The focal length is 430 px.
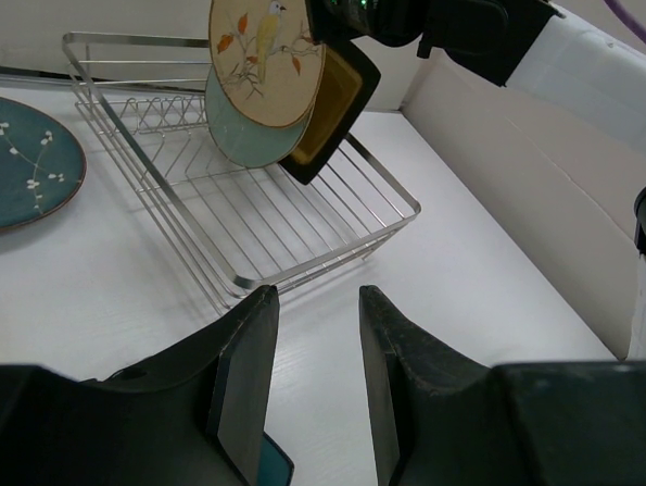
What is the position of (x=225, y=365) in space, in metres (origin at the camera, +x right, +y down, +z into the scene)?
(-0.019, 0.023, 0.081)

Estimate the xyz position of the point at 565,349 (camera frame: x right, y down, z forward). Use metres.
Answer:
(0.399, 0.175, 0.684)

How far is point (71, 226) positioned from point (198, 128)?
270mm

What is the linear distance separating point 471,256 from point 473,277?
0.05 meters

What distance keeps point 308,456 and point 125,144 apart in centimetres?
45.8

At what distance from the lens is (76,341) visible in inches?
15.31

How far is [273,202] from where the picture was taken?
624 mm

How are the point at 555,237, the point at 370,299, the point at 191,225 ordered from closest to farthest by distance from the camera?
the point at 370,299 → the point at 191,225 → the point at 555,237

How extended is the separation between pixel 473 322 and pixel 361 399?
25.5cm

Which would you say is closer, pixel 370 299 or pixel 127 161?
pixel 370 299

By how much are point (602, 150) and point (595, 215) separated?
118 mm

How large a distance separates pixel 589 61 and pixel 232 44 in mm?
415

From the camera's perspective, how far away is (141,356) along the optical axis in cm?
40.5

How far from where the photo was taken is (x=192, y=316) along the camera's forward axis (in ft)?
1.49

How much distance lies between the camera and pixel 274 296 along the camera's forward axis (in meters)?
0.14

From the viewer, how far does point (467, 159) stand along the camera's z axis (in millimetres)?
962

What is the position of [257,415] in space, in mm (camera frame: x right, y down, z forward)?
(-17, 46, 113)

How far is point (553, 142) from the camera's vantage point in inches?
31.79

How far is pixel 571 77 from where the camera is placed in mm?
297

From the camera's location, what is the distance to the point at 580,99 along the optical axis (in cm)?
30.3

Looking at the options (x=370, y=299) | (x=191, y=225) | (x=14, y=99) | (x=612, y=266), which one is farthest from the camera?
(x=612, y=266)

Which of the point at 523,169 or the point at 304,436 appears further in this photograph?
the point at 523,169

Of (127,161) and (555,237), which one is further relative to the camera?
(555,237)
